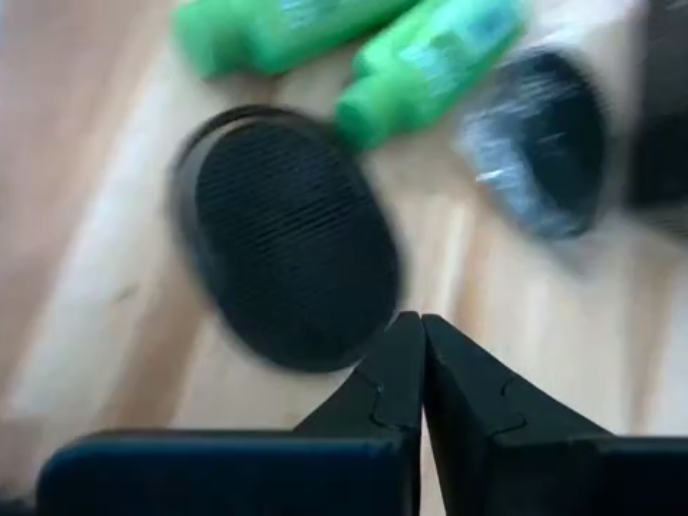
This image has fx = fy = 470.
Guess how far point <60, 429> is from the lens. The range from the camera to point <60, 429> is 14.3 cm.
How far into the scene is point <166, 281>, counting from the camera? In camera coordinates, point <166, 281> has a depth of 16.0 cm.
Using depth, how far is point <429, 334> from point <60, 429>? Point <429, 334> and point <60, 429> sit about 11.9 cm from each other.
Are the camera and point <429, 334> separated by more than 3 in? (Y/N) Y.
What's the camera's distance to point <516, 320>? In camera coordinates, point <516, 320> has a depth of 20.4 cm.
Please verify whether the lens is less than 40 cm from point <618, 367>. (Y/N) Y.
